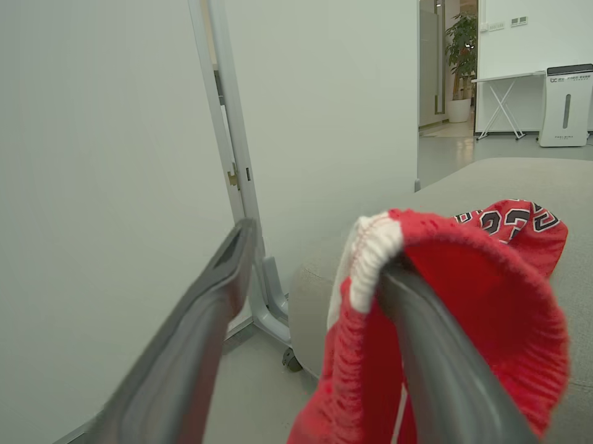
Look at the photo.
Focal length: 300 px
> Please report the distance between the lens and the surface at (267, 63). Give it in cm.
76.8 cm
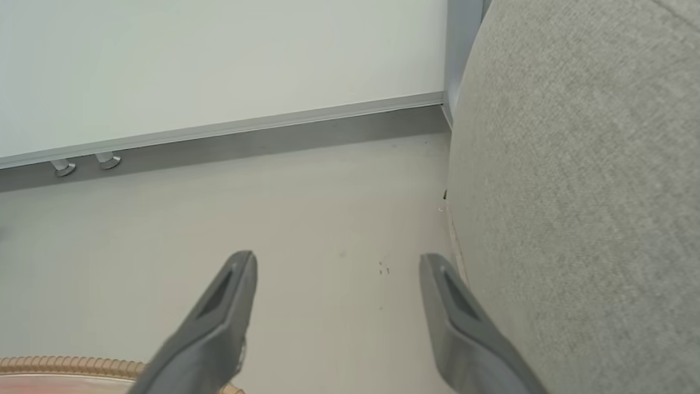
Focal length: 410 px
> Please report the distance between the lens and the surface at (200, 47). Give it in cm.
53.5 cm
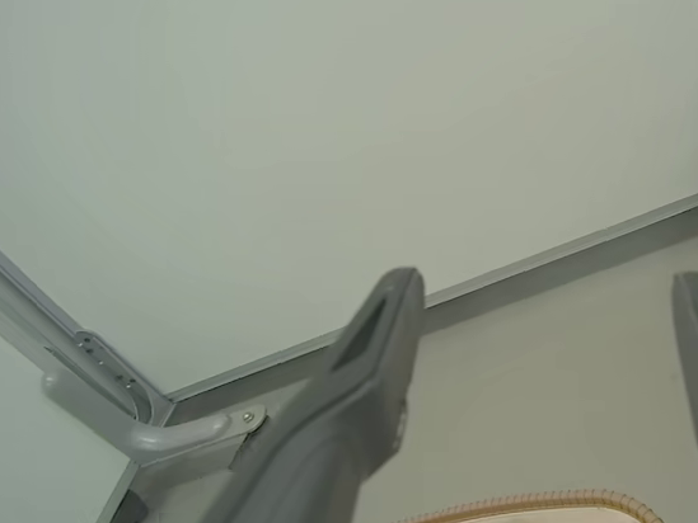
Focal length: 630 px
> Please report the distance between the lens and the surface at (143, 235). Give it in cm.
92.2 cm
